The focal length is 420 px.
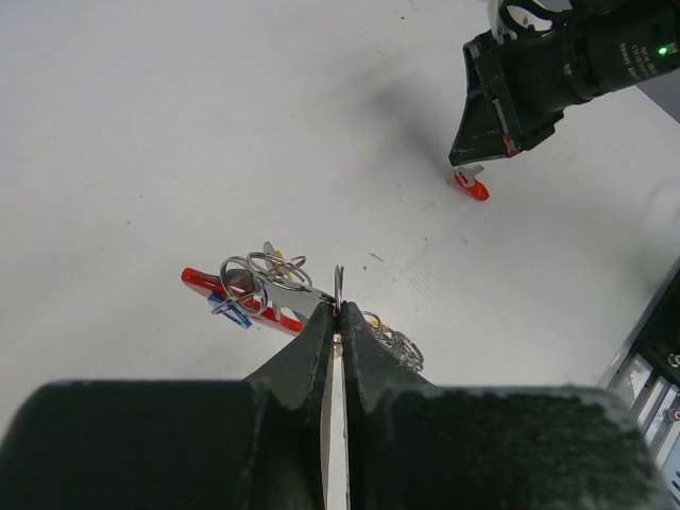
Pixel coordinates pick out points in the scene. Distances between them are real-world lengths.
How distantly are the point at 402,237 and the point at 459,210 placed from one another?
75 mm

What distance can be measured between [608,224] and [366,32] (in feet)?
1.197

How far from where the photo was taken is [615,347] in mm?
415

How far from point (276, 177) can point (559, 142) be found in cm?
35.0

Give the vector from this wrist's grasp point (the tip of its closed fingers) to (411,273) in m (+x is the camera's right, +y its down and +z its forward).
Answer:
(0.068, -0.004, 0.247)

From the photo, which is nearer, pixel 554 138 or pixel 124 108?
pixel 124 108

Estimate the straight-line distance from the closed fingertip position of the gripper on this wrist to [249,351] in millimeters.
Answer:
211

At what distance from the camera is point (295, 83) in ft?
1.478

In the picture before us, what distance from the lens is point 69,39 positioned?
0.410 m

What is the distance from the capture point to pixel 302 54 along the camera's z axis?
0.468 m

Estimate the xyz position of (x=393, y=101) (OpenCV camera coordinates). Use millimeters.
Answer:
(60, -179, 471)

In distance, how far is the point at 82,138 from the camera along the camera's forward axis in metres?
0.375

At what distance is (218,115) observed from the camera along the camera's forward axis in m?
0.415

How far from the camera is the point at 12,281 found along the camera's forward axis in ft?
1.048

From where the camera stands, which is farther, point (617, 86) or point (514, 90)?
point (514, 90)

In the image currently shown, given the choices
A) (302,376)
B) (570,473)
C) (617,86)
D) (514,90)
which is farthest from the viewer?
(514,90)

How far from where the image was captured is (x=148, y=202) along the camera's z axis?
0.366m

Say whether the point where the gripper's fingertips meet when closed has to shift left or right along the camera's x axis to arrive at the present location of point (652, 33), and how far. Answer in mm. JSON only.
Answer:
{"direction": "right", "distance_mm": 190}

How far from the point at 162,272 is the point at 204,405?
34.3cm

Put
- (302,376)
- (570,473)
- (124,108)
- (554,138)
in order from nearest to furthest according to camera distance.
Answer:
(570,473), (302,376), (124,108), (554,138)

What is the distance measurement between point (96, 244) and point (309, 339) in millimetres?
310

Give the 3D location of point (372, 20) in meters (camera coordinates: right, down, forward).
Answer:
(0.040, -0.296, 0.513)

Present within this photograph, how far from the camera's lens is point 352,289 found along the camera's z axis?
378 mm

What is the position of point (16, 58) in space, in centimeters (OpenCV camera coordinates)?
(-30.6, -18.9, 39.0)

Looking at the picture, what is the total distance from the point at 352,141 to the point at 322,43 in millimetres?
139

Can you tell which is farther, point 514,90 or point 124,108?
point 124,108

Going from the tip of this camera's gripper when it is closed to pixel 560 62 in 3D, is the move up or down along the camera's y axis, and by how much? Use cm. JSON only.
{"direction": "up", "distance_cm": 15.8}
